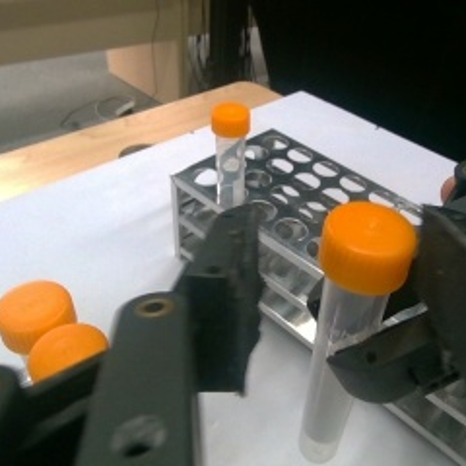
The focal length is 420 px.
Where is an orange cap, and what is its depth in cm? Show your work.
Pixel: (369, 237)
Opposite edges: (322, 237), (411, 259)
Span in pixels = √((411 − 322)² + (259 − 237)²) = 92 px
Physical span ≈ 2.0 cm
Depth = focal length × physical span ÷ span in pixels = 420 × 2.0 ÷ 92 = 9.1 cm
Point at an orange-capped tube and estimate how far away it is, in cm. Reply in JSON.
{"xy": [72, 342], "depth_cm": 11.9}
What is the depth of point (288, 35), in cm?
138.3
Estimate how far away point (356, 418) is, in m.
0.24
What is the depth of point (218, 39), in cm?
144.8
